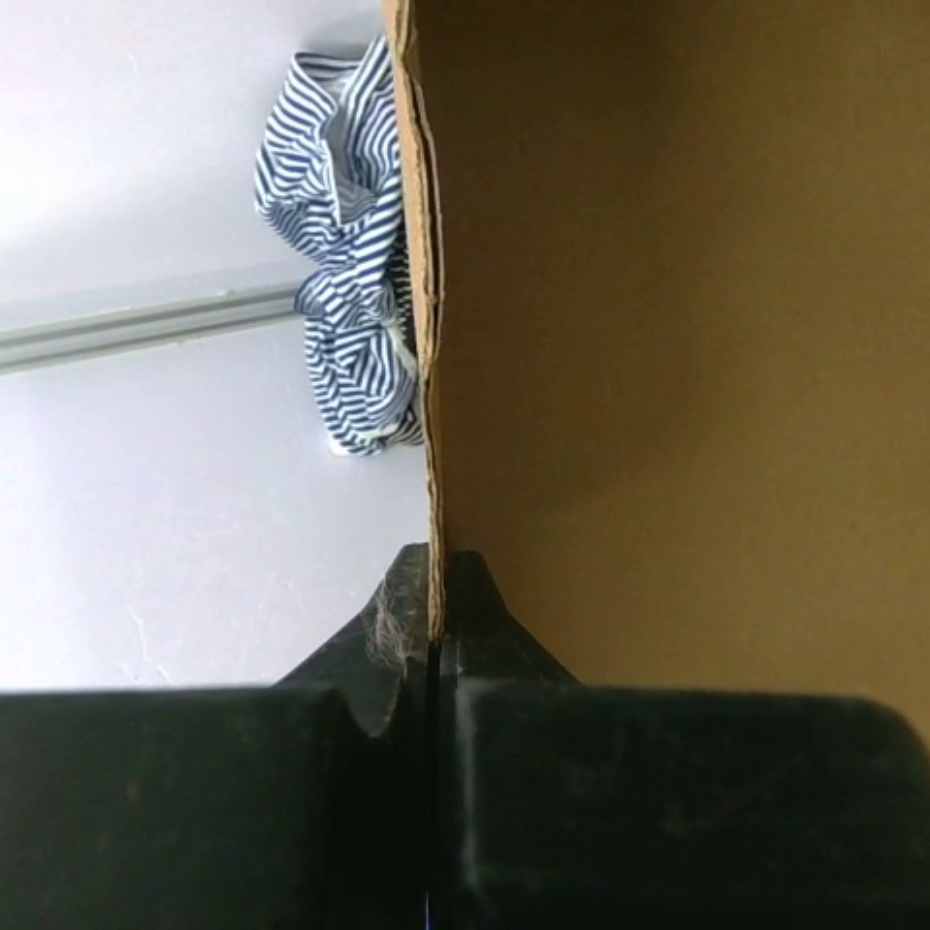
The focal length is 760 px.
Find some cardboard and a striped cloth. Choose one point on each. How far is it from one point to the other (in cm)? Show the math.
Cardboard: pixel (739, 291), depth: about 15.9 cm
Striped cloth: pixel (330, 154), depth: about 54.0 cm
Gap in the image plane: about 23.5 cm
Depth gap = 54.0 - 15.9 = 38.1 cm
Distance = sqrt(gap in the image plane^2 + depth gap^2) = sqrt(23.5^2 + 38.1^2) = 44.8 cm
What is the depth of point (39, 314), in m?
0.74
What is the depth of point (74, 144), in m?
0.59
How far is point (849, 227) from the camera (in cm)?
16.2
